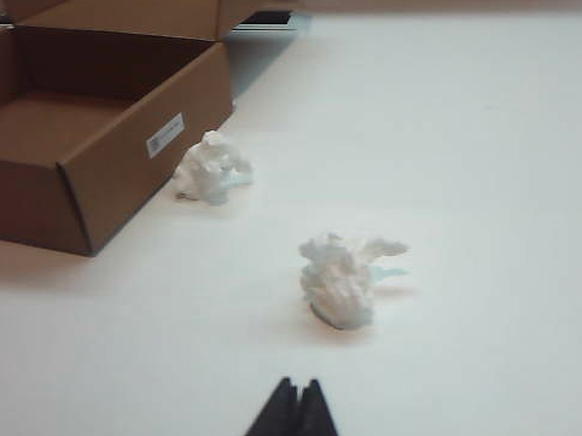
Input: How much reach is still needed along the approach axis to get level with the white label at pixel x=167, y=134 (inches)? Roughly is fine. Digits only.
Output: 10
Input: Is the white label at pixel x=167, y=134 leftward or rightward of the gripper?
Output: left
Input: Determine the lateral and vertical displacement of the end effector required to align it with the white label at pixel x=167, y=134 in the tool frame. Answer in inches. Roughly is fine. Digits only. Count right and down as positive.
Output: (-5, 3)
